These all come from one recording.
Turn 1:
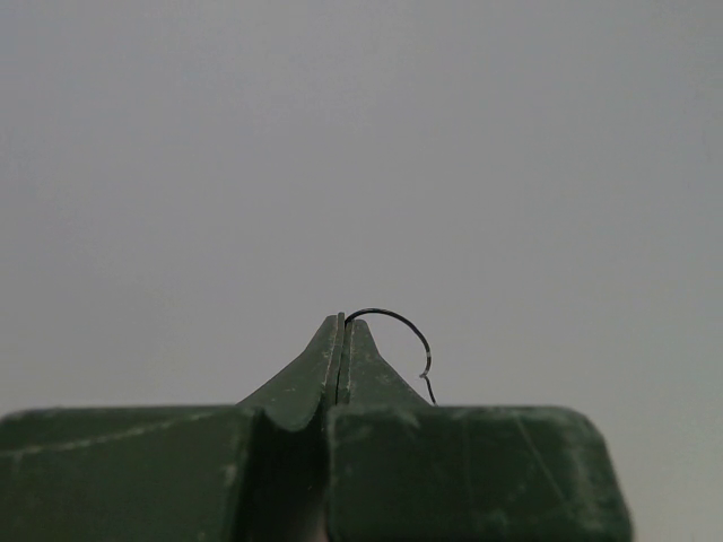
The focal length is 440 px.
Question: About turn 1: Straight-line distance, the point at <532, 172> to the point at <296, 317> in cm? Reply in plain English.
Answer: The vector from the point at <532, 172> to the point at <296, 317> has a length of 18.0 cm.

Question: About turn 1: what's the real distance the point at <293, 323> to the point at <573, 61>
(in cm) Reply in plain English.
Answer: Going straight from the point at <293, 323> to the point at <573, 61> covers 23.9 cm.

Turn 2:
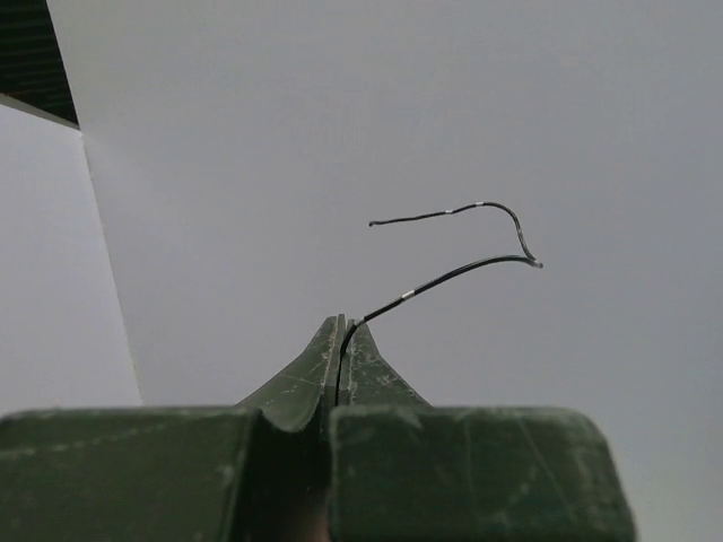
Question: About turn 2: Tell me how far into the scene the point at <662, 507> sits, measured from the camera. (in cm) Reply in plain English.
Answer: In camera coordinates, the point at <662, 507> has a depth of 55.9 cm.

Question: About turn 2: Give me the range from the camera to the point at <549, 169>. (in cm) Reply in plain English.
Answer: The estimated depth of the point at <549, 169> from the camera is 43.7 cm.

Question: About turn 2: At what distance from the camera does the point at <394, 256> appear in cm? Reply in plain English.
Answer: The depth of the point at <394, 256> is 44.7 cm.

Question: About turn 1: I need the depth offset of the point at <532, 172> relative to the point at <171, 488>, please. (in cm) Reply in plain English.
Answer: The front-to-back separation from the point at <171, 488> back to the point at <532, 172> is 25.5 cm.

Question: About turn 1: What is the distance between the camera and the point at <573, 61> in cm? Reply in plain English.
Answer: The range from the camera to the point at <573, 61> is 26.8 cm.

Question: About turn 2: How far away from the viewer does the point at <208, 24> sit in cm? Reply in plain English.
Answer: The point at <208, 24> appears at a camera distance of 39.4 cm.

